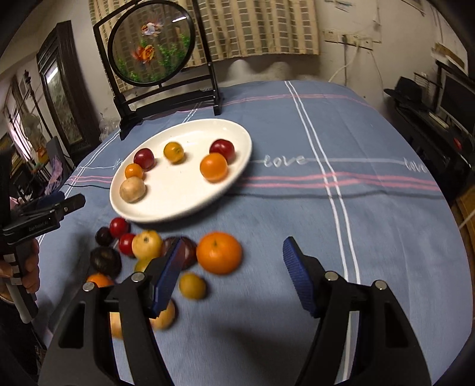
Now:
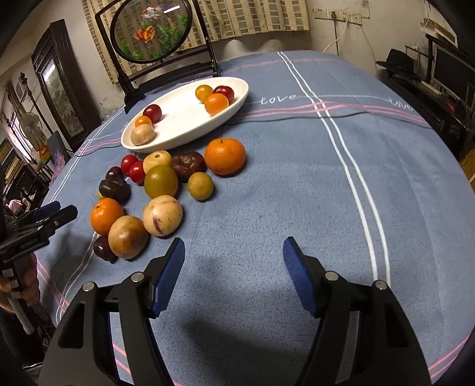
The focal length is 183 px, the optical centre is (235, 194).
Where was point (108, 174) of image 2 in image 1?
[98, 234]
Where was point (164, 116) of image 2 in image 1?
[157, 161]
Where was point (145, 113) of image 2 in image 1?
[136, 160]
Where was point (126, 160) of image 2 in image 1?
[115, 224]
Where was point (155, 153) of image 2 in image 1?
[144, 233]
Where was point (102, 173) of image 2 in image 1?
[92, 226]
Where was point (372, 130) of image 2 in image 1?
[383, 216]
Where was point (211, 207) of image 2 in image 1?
[204, 310]
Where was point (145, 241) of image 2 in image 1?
hidden
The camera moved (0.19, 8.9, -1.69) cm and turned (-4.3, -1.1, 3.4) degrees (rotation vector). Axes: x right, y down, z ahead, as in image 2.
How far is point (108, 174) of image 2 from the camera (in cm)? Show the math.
Same point in image 1: (98, 234)
Lens distortion: too large to triangulate
Depth by eye ≈ 23.5 cm
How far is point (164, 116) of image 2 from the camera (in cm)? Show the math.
Same point in image 1: (157, 161)
Lens distortion: too large to triangulate
Depth by eye ≈ 35.1 cm
